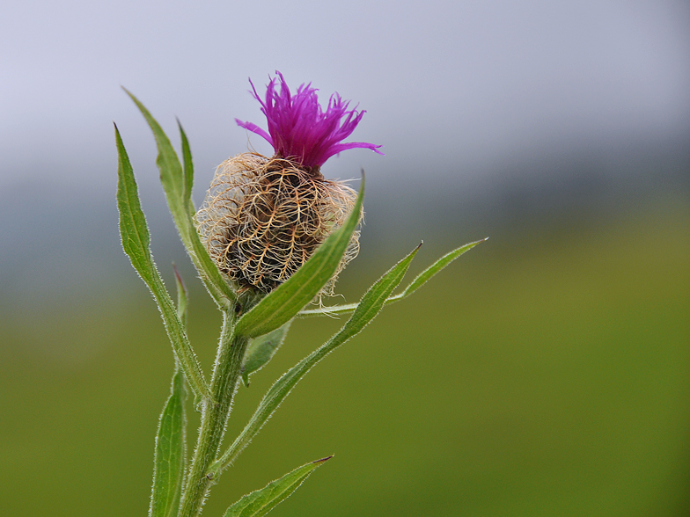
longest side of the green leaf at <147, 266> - 0.040 m
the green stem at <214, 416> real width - 0.004 m
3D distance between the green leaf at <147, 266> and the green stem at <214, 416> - 0.024 m
